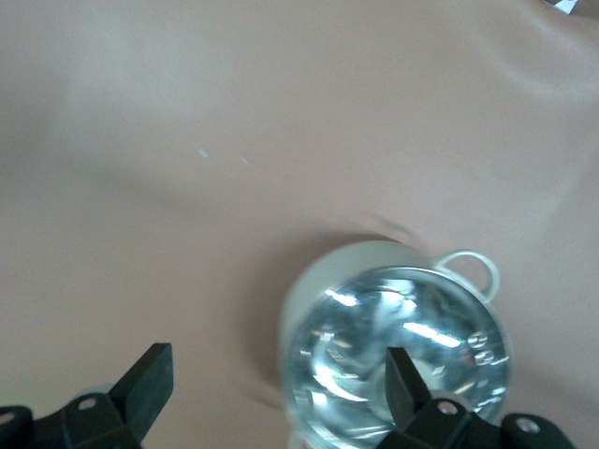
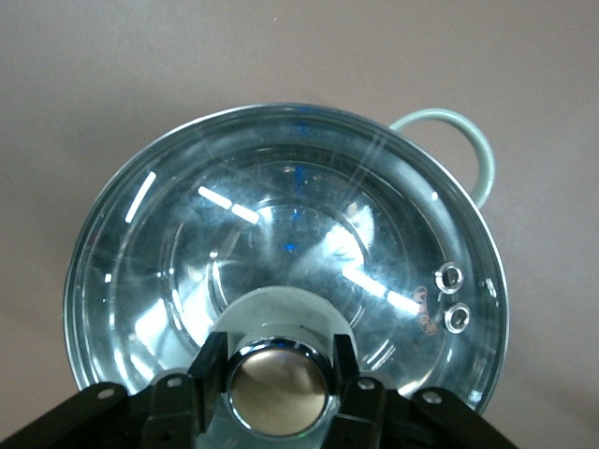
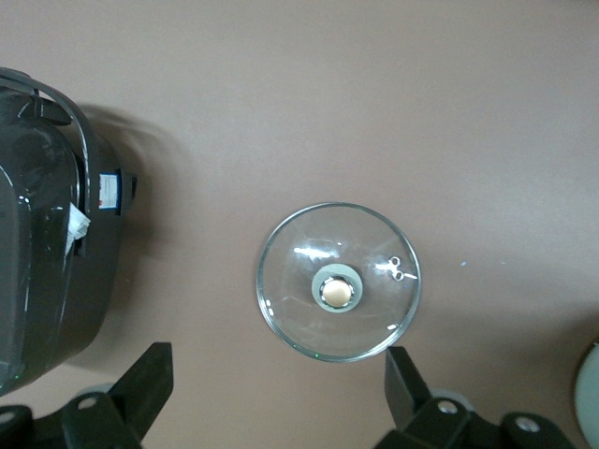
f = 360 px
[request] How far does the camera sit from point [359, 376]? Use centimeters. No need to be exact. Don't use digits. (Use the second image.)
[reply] twelve centimetres
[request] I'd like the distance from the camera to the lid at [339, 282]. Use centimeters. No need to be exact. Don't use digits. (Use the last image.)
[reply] forty-eight centimetres
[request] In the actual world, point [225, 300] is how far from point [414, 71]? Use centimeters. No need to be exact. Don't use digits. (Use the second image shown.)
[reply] twenty-four centimetres
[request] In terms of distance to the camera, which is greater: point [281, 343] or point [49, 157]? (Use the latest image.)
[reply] point [281, 343]
